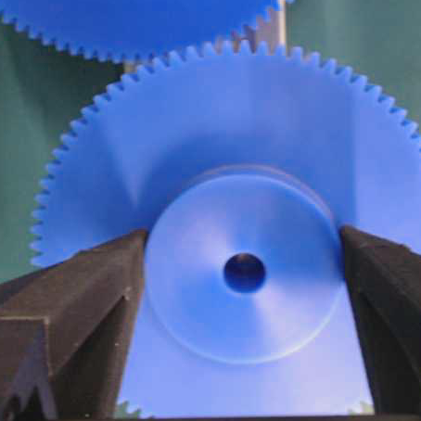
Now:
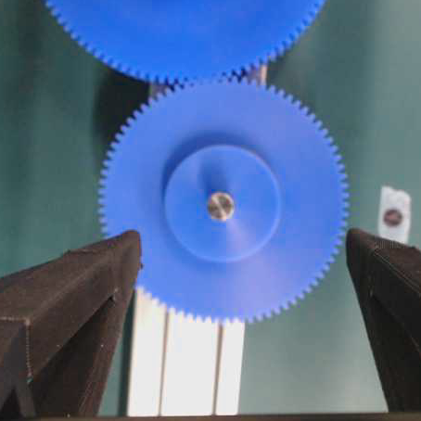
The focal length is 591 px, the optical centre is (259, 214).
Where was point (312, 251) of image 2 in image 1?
hidden
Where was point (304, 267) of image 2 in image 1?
hidden
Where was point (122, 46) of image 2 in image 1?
[65, 22]
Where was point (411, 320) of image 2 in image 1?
on the gripper
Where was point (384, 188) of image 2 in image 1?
out of view
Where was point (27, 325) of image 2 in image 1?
on the gripper
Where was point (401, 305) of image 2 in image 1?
on the gripper
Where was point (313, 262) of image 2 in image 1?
hidden
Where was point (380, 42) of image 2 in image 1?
out of view
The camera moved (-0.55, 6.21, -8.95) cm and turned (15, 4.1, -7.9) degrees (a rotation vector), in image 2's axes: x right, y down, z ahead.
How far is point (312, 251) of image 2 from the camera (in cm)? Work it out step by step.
In image 1: hidden, so can't triangulate
Depth ≈ 28.6 cm
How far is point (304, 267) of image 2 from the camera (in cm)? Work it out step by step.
In image 1: hidden, so can't triangulate
Depth ≈ 28.7 cm
